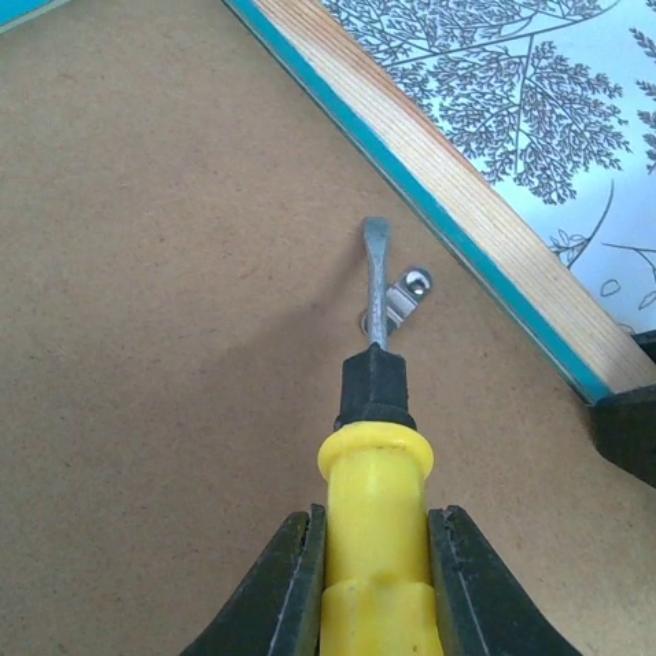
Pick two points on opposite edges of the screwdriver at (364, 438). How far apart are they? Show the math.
Actual size ≈ 1.6 cm
Edges: (325, 439), (424, 438)
Size in pixels = √((424 - 325)² + (439 - 438)²) = 99 px
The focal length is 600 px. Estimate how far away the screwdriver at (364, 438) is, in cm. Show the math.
Depth = focal length · actual size / size in pixels = 600 · 1.6 / 99 = 9.7 cm
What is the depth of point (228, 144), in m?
0.149
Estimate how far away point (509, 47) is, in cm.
18.7
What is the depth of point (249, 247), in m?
0.142
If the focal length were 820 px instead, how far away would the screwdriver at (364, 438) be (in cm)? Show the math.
Depth = focal length · actual size / size in pixels = 820 · 1.6 / 99 = 13.3 cm
